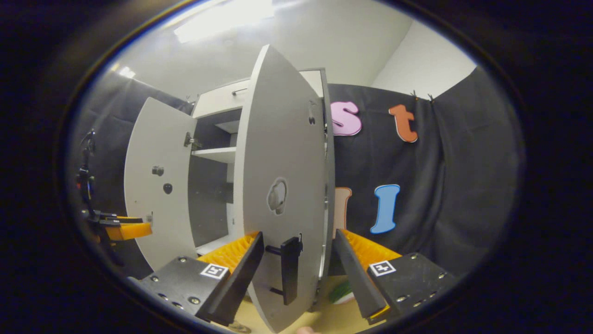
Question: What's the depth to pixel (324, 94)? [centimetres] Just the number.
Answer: 37.8

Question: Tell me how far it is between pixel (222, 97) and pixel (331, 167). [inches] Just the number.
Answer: 18.8

